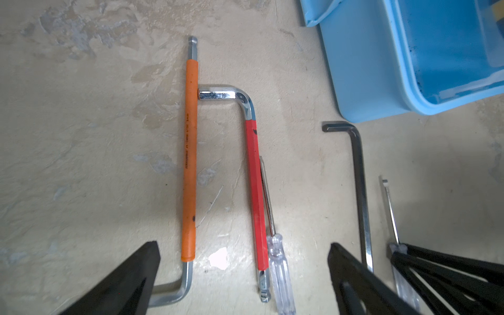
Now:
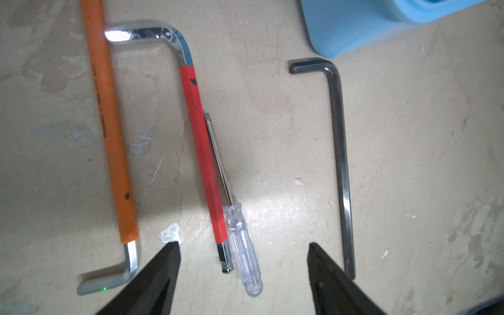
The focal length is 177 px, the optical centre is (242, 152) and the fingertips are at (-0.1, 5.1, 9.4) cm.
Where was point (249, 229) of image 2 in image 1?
[284, 260]
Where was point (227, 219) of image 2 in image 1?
[269, 248]
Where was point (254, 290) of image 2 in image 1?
out of view
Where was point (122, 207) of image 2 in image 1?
[188, 228]
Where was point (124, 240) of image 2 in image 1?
[185, 259]
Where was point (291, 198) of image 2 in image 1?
[320, 235]
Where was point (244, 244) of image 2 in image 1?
[284, 273]
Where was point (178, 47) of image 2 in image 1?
[248, 106]
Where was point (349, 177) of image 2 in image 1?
[369, 221]
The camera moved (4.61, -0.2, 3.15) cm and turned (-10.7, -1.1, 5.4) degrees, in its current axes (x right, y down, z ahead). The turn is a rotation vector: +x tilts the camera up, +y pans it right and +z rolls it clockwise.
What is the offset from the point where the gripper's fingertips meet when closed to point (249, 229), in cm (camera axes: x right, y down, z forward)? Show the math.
Same point in image 1: (284, 260)
Lens distortion: small
With the camera's turn undone = (284, 260) rotated by (10.7, 1.1, -5.4) degrees = (292, 215)
Disparity in x = 292 - 249 = 43 px
Pixels from centre = 292 - 242 = 50 px
Depth = (focal length * move right - pixels from centre * move ahead) / disparity = (177 * 4.61 - 50 * 3.15) / 43 = (815.97 - 157.5) / 43 = 658.47 / 43 = 15.3 cm
Right of the camera ≈ 0.6 cm
Down from the camera ≈ 6.2 cm
From the fingertips = (right, down, depth) - fingertips = (0.6, 6.2, 15.3) - (-0.1, 5.1, 9.4) = (0.7, 1.1, 5.9) cm
If I closed now, would that point be between the fingertips? no
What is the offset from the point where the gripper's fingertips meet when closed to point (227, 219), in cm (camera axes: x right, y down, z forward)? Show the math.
Same point in image 1: (269, 248)
Lens distortion: small
With the camera's turn undone = (269, 248) rotated by (10.7, 1.1, -5.4) degrees = (277, 206)
Disparity in x = 277 - 227 = 50 px
Pixels from centre = 277 - 242 = 35 px
Depth = (focal length * move right - pixels from centre * move ahead) / disparity = (177 * 4.61 - 35 * 3.15) / 50 = (815.97 - 110.25) / 50 = 705.72 / 50 = 14.1 cm
Right of the camera ≈ -1.2 cm
Down from the camera ≈ 5.0 cm
From the fingertips = (right, down, depth) - fingertips = (-1.2, 5.0, 14.1) - (-0.1, 5.1, 9.4) = (-1.1, -0.1, 4.7) cm
If I closed now, would that point be between the fingertips? no
